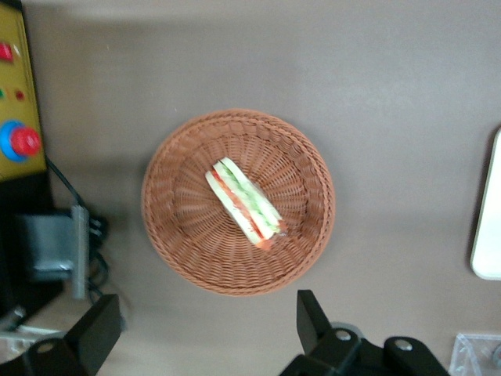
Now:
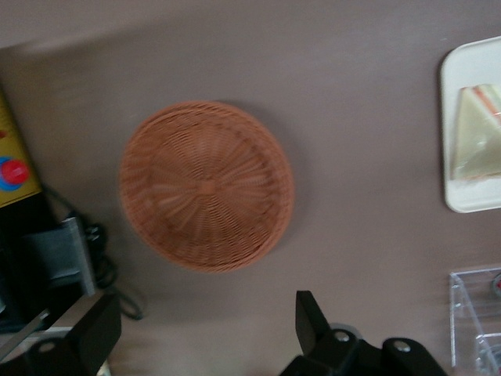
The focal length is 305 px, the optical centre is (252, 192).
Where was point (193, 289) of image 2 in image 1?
[190, 307]
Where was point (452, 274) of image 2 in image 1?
[459, 335]
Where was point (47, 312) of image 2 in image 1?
[22, 310]
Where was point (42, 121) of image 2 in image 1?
[68, 91]
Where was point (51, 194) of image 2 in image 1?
[55, 174]
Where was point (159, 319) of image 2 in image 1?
[142, 334]
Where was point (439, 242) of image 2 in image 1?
[453, 302]
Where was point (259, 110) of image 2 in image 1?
[311, 135]
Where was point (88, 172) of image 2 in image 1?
[106, 159]
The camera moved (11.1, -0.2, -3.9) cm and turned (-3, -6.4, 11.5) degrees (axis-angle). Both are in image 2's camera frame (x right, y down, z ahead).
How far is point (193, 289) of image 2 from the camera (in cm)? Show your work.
Match in image 1: (190, 307)
Lens distortion: small
Without the rotation = (190, 307) rotated by (3, 6.4, -11.5) degrees = (247, 294)
Disparity in x = 247 - 193 = 54 px
Pixels from centre = 247 - 252 = -5 px
Depth = (focal length * move right - pixels from centre * move ahead) / disparity = (305 * 11.1 - (-5) * (-3.9)) / 54 = (3385.5 - 19.5) / 54 = 3366 / 54 = 62.3 cm
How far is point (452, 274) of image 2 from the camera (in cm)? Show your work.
Match in image 1: (459, 335)
Lens distortion: small
Without the rotation = (459, 335) rotated by (3, 6.4, -11.5) degrees = (533, 278)
Disparity in x = 533 - 452 = 81 px
Pixels from centre = 533 - 252 = 281 px
Depth = (focal length * move right - pixels from centre * move ahead) / disparity = (305 * 11.1 - 281 * (-3.9)) / 81 = (3385.5 - (-1095.9)) / 81 = 4481.4 / 81 = 55.3 cm
